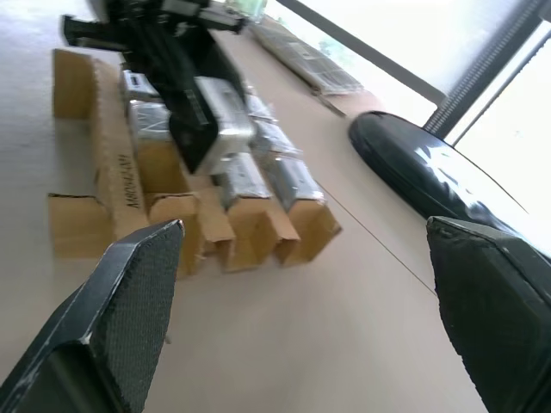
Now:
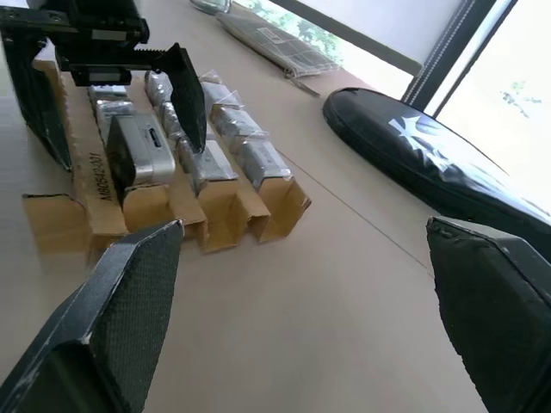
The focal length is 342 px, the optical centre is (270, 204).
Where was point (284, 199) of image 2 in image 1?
[312, 222]
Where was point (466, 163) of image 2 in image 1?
[491, 201]
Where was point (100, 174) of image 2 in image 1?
[128, 178]
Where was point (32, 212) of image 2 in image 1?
[55, 213]
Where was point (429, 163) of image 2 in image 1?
[455, 197]
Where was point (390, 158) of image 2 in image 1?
[416, 189]
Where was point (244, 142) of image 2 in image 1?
[277, 159]
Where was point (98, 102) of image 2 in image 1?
[131, 102]
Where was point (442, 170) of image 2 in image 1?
[469, 206]
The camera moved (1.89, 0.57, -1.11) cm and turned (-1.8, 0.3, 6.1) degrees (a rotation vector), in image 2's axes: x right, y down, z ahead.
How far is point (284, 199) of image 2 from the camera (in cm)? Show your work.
Same point in image 1: (312, 222)
Lens distortion: small
Without the rotation = (312, 222) rotated by (1.8, -0.3, -6.1) degrees = (311, 207)
Shift in x = 311 − 284 = 27 px
Pixels from centre = 311 − 270 = 41 px
Depth = (focal length × move right − pixels from centre × move ahead) ÷ shift = (342 × 1.89 − 41 × (-1.11)) ÷ 27 = (646.38 − (-45.51)) ÷ 27 = 691.89 ÷ 27 = 25.6 cm
